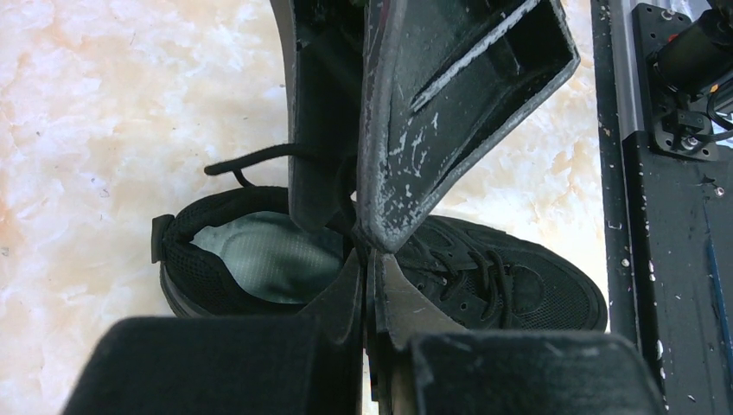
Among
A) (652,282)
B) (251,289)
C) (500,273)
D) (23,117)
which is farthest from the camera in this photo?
(652,282)

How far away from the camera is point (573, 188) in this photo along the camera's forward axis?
34.0 centimetres

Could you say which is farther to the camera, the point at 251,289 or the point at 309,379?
the point at 251,289

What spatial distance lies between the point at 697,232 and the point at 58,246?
0.521 meters

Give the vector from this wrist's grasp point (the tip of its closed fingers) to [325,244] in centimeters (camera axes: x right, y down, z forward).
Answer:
(-2.6, 0.1, 5.5)

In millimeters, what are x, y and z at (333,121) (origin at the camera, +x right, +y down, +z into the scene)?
(-14, -31, 136)

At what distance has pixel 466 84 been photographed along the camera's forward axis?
0.107 meters

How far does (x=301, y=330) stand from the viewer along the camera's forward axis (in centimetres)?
3.3

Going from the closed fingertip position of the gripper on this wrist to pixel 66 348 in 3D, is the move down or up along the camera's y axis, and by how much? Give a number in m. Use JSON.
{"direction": "down", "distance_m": 0.068}

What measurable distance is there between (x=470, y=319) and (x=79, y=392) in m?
0.191

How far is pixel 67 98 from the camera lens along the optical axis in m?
0.282

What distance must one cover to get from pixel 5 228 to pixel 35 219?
0.017 metres

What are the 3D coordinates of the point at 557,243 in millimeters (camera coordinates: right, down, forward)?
(157, 30, 317)

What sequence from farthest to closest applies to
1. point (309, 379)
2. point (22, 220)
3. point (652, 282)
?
1. point (652, 282)
2. point (22, 220)
3. point (309, 379)

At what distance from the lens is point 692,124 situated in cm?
36.8

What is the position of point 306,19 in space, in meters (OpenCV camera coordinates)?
(-0.023, -0.065, 0.128)

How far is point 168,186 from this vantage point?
10.76 inches

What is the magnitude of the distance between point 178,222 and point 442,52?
0.123 meters

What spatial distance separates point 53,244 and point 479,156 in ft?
0.931

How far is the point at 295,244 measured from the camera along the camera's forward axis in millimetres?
202

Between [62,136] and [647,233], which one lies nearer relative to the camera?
[62,136]

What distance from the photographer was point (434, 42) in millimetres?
99

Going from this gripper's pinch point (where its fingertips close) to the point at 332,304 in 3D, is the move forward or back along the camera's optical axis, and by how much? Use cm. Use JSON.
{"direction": "back", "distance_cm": 6.3}

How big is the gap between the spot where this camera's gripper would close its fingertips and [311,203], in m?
0.034

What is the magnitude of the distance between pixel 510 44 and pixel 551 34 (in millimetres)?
11

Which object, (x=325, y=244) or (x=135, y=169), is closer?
(x=325, y=244)

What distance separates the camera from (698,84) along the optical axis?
0.369 m
